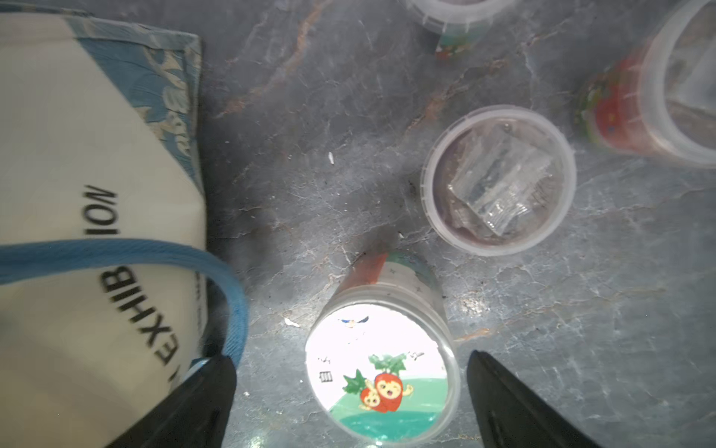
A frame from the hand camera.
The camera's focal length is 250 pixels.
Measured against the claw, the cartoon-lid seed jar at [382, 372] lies right.
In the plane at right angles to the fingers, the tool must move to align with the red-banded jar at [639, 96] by 124 millimetres right and 85 millimetres up.
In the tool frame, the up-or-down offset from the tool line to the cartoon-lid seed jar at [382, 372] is 35 millimetres down.
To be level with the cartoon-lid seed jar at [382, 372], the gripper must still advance 22 millimetres.
